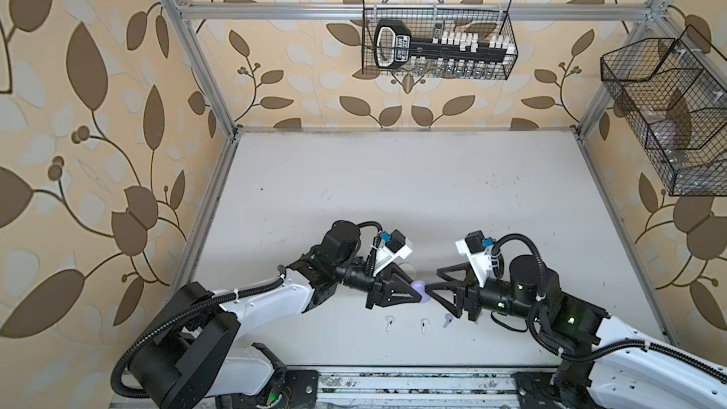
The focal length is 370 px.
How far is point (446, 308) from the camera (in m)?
0.669
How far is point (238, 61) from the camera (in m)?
1.066
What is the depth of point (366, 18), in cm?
93.4
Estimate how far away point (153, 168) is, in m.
0.873
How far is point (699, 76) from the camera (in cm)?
76.3
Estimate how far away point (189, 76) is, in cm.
106.0
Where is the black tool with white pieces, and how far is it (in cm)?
(395, 45), 84.7 cm
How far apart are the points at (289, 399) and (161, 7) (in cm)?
94.5
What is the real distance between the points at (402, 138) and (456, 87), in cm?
23.7
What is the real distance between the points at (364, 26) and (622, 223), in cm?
90.6
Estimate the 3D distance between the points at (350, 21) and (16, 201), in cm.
75.9
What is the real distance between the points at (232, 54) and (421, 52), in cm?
54.9
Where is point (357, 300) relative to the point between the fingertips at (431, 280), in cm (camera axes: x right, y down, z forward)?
-14.4, 3.1, -2.4
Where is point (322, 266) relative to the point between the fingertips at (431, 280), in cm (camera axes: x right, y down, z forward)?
-20.8, -3.7, -3.9
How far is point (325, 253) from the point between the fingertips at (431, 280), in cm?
21.6
